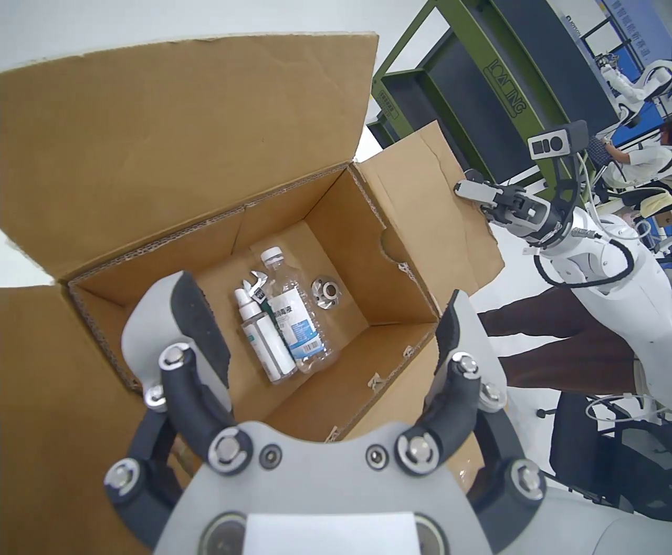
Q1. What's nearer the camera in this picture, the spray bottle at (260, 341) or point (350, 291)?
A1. the spray bottle at (260, 341)

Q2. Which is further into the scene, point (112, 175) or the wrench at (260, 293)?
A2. the wrench at (260, 293)

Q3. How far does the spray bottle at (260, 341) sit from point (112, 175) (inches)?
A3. 9.5 inches

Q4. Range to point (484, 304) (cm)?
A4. 158.9 centimetres

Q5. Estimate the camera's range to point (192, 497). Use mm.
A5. 52 millimetres

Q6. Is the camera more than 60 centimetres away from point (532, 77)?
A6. yes

